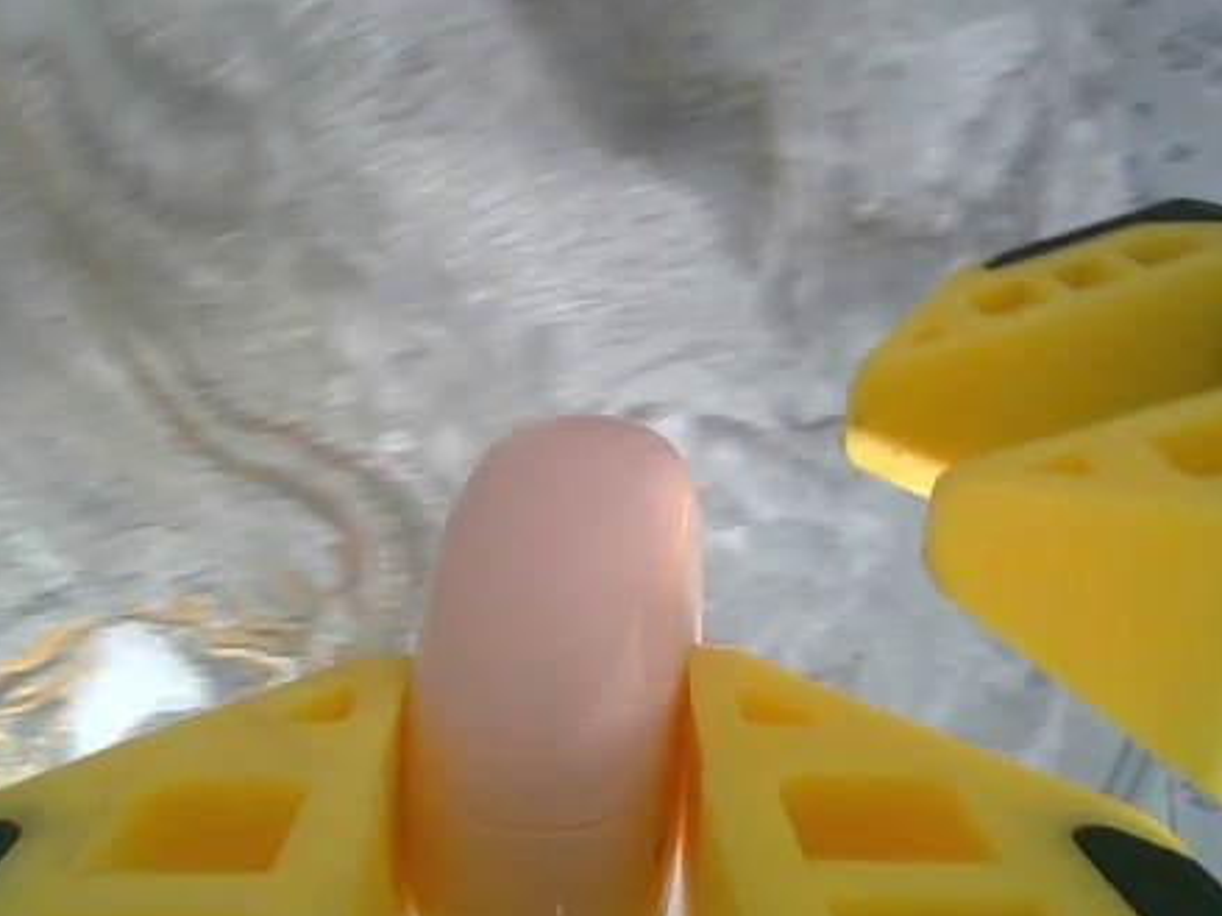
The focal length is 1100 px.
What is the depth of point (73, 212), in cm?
14.6
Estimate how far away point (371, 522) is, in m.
0.19
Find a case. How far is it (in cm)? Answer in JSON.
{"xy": [555, 555], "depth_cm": 8.2}
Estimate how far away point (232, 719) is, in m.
0.08
